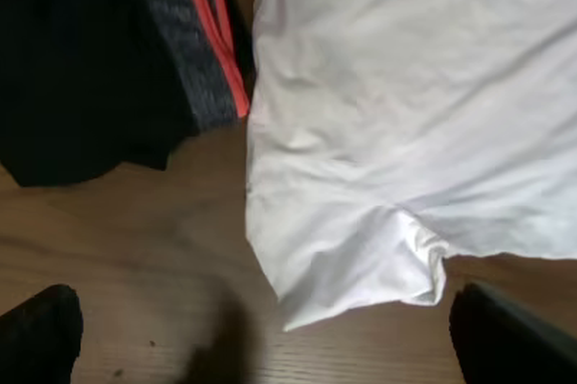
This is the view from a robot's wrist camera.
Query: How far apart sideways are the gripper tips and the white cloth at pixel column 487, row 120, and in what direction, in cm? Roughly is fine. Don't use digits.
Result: Right: twenty-one centimetres.
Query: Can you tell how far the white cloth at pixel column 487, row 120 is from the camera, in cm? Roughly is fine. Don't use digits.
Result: Forty-five centimetres.
